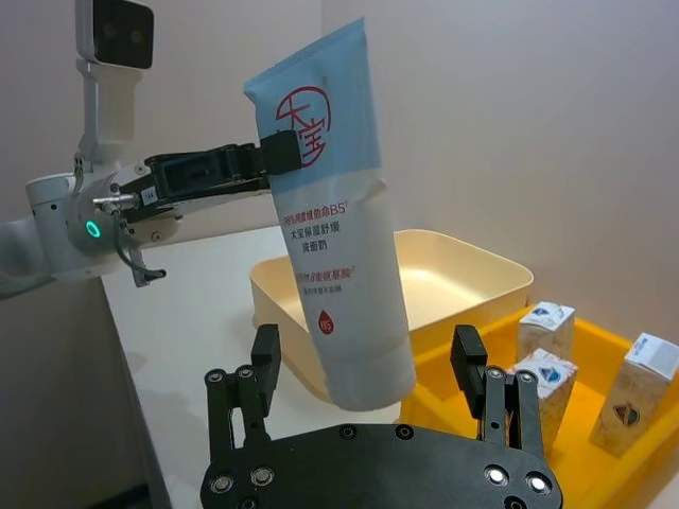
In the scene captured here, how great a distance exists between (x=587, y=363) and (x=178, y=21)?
0.85 metres

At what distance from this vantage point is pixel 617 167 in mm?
466

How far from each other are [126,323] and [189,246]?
0.29 metres

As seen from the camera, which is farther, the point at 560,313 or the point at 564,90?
the point at 564,90

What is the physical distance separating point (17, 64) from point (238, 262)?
1.559 ft

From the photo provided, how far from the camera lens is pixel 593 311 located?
52.3cm

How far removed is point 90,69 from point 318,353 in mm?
239

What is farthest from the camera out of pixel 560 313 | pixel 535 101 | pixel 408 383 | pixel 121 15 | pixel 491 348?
pixel 535 101

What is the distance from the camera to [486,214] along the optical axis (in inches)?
24.98

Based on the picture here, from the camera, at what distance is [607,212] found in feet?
1.59

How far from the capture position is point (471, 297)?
0.66m

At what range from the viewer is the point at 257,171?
0.714 ft

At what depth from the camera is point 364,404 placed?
7.94 inches

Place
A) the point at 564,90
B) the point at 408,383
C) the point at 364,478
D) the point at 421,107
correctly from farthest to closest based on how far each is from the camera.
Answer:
1. the point at 421,107
2. the point at 564,90
3. the point at 408,383
4. the point at 364,478

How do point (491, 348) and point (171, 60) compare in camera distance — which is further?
point (171, 60)

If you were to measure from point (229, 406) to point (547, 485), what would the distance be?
98 mm

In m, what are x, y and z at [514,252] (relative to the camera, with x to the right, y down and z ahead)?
(0.251, -0.003, 0.606)

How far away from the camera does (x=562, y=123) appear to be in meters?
0.51

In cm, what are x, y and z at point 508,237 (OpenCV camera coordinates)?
(24.4, -2.6, 60.8)

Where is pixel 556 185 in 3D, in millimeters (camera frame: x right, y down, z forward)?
(275, -89, 530)

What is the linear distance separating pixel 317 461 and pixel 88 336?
34.85 inches

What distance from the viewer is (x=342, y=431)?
0.398ft
